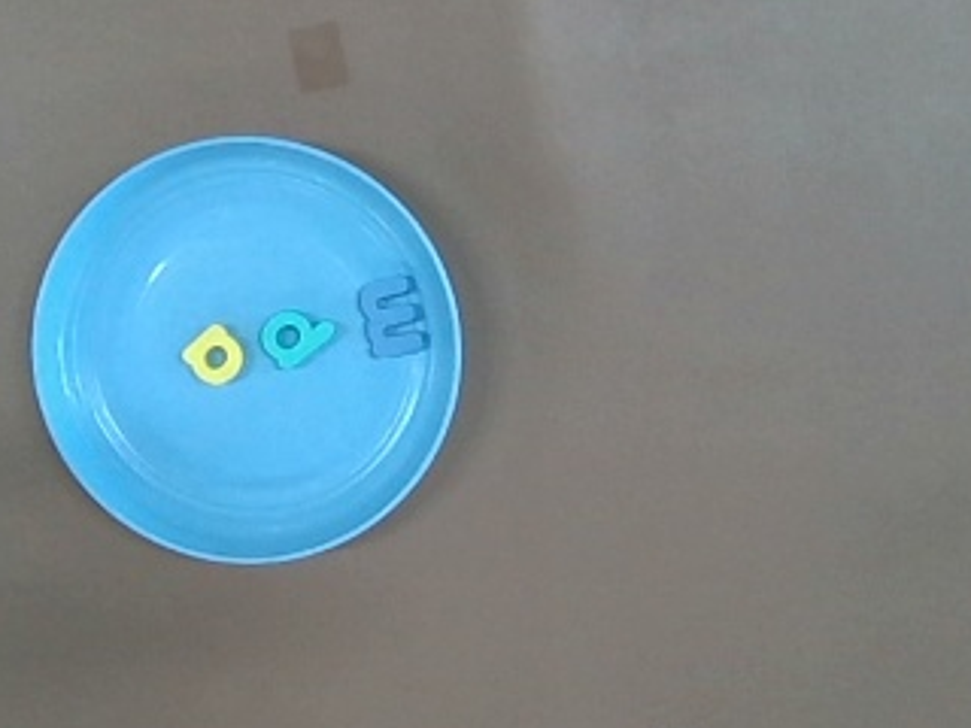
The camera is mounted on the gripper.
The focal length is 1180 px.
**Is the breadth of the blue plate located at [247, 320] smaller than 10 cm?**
No

